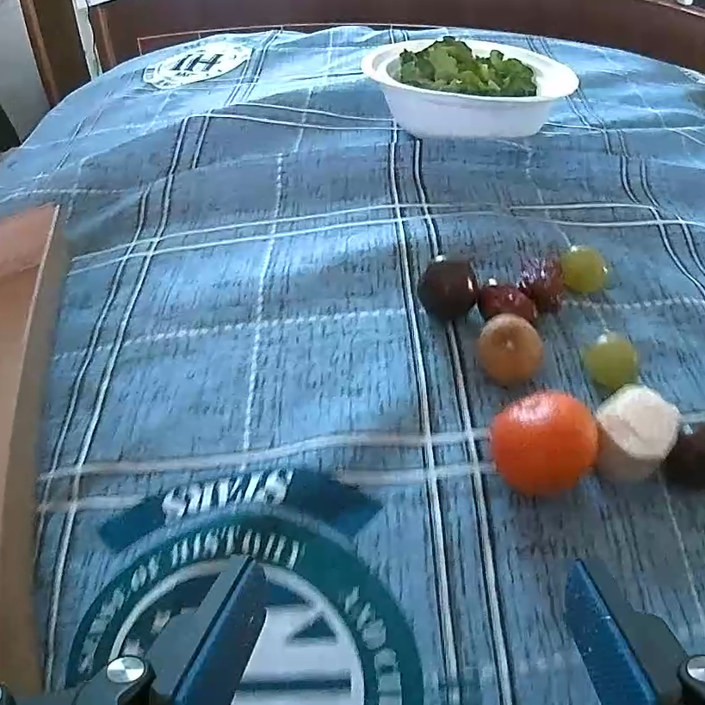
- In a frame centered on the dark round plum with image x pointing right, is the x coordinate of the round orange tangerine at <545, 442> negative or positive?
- negative
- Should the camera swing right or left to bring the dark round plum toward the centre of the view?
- right
